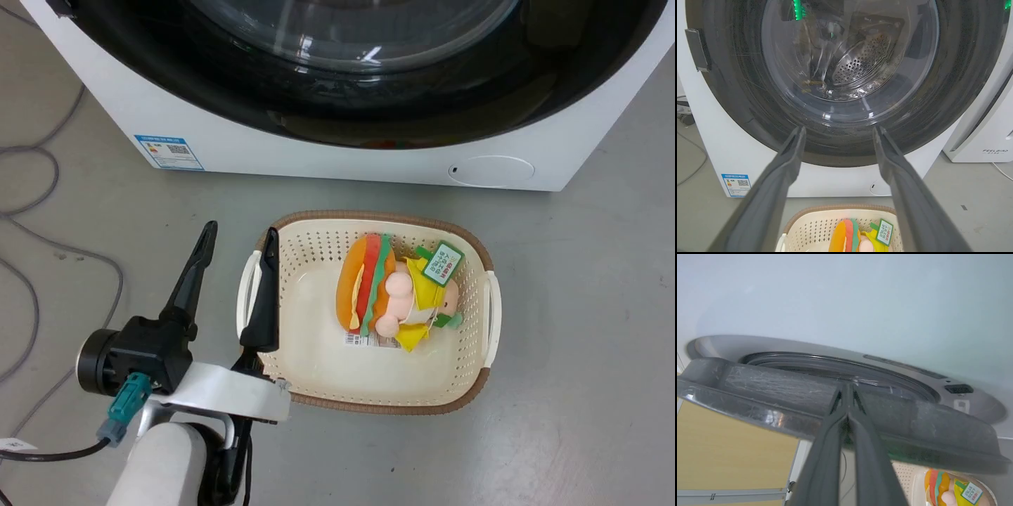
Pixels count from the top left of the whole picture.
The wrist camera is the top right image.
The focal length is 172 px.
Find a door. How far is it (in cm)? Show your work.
Position in the image: (735, 105)
Endpoints: (708, 83), (984, 83)
Apparent size = 984 - 708 = 276 px
Physical size: about 48.1 cm
Distance = focal length * physical size / apparent size = 172 * 48.1 / 276 = 30.0 cm
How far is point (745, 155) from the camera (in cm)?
41.5
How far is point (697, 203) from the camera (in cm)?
51.3
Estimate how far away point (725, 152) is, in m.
0.406
